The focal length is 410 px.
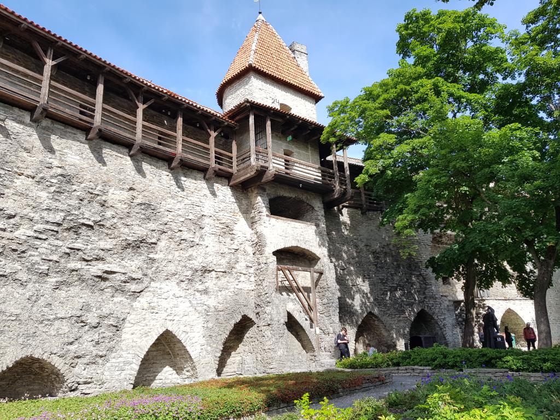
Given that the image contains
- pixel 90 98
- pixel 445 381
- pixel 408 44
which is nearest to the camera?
pixel 445 381

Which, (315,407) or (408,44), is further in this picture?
(408,44)

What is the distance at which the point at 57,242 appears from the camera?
11.1 meters

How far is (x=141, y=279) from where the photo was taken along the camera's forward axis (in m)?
12.5

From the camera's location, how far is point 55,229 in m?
11.2

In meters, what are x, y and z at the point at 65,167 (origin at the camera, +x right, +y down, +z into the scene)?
(-6.19, -1.24, 11.84)

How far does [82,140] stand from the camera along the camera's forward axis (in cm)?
1248

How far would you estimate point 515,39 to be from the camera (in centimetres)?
1456

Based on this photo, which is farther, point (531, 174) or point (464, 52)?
point (464, 52)

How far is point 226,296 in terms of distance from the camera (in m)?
14.3

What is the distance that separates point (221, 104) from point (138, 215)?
10908 mm

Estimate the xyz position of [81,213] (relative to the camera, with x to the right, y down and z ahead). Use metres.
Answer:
(-5.69, 0.10, 11.78)

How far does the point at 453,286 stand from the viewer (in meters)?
23.3

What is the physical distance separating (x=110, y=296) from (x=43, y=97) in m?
5.88

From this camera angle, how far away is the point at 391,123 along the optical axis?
16.6 metres

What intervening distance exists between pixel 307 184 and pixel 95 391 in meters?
10.2

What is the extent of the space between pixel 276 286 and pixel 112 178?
21.9 feet

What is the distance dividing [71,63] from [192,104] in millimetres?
4022

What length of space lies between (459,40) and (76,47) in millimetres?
13660

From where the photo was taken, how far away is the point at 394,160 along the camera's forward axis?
15812mm

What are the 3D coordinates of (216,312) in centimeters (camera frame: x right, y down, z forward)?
(-216, 347, 1388)

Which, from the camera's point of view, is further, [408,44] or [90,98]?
[408,44]

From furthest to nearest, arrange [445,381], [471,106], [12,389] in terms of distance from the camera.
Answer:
[471,106] → [12,389] → [445,381]
